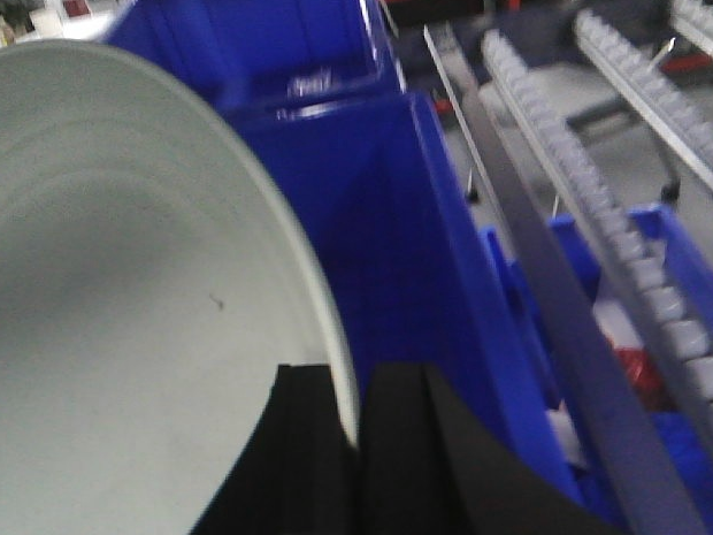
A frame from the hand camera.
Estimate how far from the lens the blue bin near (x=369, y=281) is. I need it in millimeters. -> Around 567 mm.
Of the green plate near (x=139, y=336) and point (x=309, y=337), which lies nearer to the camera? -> Point (x=309, y=337) is closer.
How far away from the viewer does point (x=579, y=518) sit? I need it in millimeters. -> 68 mm.
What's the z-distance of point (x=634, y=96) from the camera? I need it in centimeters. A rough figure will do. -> Looks like 79 cm.
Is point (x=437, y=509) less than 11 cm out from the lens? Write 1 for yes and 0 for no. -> 1
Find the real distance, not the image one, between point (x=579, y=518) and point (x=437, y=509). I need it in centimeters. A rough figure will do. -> I get 2 cm.
